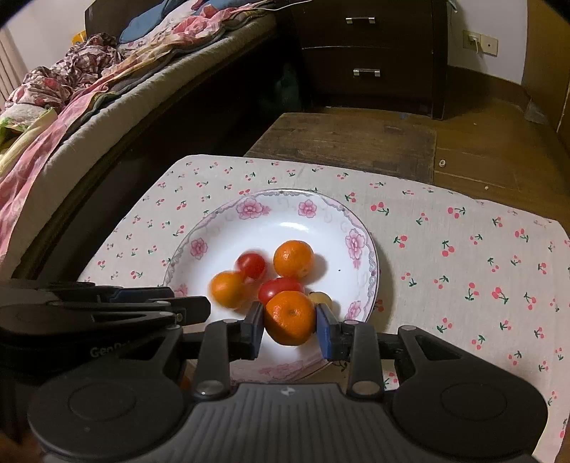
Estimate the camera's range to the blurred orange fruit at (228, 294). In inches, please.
The depth is 8.0 inches.
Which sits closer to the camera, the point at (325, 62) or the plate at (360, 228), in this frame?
The plate at (360, 228) is nearer.
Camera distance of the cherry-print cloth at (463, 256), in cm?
It's 20.7 centimeters away.
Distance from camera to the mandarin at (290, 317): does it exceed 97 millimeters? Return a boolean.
true
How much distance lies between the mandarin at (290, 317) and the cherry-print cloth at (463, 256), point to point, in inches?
My estimate is 7.0 inches.
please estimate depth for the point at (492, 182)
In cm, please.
It's about 57.2 centimeters away.
